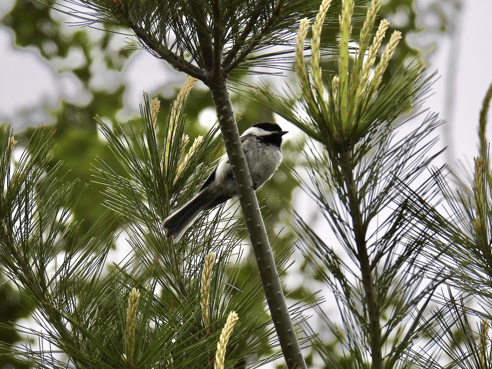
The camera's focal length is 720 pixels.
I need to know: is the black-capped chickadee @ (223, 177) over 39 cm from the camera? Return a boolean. true
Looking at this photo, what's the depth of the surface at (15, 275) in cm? 36.7 cm
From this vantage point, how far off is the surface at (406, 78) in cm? 31.8 cm
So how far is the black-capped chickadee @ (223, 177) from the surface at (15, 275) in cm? 22.7 cm
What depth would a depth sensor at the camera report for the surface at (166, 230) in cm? 40.8 cm
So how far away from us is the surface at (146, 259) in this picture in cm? 39.9 cm
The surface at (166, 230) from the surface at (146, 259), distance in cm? 2.1 cm
